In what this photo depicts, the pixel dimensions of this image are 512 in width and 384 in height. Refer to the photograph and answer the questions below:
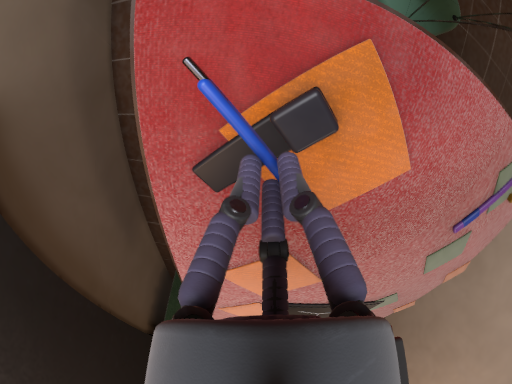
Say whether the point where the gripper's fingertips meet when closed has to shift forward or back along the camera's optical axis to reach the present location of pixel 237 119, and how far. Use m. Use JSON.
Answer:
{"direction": "back", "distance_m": 0.018}

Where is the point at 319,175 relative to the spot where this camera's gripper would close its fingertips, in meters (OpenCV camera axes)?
(0.063, -0.011, 0.096)

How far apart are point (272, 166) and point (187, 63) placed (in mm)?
81

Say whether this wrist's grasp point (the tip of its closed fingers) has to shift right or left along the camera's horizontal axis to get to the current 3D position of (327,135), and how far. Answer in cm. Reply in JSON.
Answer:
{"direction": "right", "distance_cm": 5.7}

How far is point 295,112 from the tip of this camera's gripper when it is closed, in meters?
0.073

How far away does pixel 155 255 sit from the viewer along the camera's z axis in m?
1.697

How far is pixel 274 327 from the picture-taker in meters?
0.032

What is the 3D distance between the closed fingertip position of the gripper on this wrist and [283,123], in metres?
0.068

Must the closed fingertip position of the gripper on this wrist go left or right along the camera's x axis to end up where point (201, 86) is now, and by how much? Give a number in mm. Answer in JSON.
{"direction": "left", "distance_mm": 39}

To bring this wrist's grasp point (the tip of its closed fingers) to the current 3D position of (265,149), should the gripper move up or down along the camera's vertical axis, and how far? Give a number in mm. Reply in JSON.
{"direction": "up", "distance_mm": 19}

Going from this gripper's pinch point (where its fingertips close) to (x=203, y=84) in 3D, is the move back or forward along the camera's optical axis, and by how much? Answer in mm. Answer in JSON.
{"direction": "back", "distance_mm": 32}

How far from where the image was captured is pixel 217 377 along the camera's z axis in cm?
2.6

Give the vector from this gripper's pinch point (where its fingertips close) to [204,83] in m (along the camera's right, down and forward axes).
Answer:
(-0.037, -0.051, -0.032)

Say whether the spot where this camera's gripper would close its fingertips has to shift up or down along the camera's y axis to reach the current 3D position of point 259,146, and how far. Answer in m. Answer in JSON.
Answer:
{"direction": "up", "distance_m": 0.020}

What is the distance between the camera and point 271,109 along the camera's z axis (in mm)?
177

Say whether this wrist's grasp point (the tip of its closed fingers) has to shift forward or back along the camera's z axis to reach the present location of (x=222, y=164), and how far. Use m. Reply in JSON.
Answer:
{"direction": "forward", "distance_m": 0.085}

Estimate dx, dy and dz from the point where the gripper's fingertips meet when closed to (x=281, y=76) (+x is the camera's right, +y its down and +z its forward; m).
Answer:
(0.013, -0.094, 0.030)

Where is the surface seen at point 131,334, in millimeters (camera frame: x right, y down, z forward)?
(-836, 957, 968)
